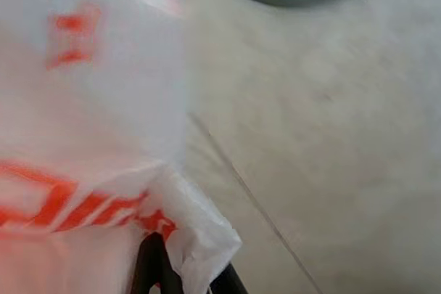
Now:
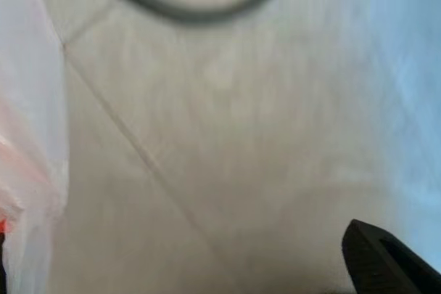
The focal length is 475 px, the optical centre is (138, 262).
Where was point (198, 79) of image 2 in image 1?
[295, 74]
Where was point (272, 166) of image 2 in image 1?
[372, 171]
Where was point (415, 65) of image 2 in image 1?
out of view
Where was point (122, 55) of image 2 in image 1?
[210, 49]
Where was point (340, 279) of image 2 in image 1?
out of view
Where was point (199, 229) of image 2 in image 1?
[285, 242]
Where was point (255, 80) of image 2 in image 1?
[361, 73]
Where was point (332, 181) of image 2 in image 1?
[440, 186]
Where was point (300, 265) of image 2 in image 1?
[395, 280]
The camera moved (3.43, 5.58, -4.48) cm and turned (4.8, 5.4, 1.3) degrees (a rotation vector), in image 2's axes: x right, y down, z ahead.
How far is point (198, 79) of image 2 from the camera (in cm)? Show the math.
In image 1: (295, 74)
Lens distortion: small
With the camera's turn undone = (295, 74) rotated by (-4.8, -5.4, -1.3) degrees = (239, 120)
Shift in x = 239 - 198 = 41 px
Pixels from centre = 239 - 138 = 101 px
Depth = (focal length * move right - pixels from centre * move ahead) / shift = (475 * 3.43 - 101 * (-4.48)) / 41 = (1629.25 - (-452.48)) / 41 = 2081.73 / 41 = 50.8 cm
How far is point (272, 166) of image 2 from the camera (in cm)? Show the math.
In image 1: (372, 171)
Lens distortion: small
With the camera's turn undone = (372, 171) rotated by (-4.8, -5.4, -1.3) degrees = (315, 210)
Shift in y = 210 - 166 = 44 px
Pixels from centre = 210 - 262 = -52 px
Depth = (focal length * move down - pixels from centre * move ahead) / shift = (475 * 5.58 - (-52) * (-4.48)) / 44 = (2650.5 - 232.96) / 44 = 2417.54 / 44 = 54.9 cm
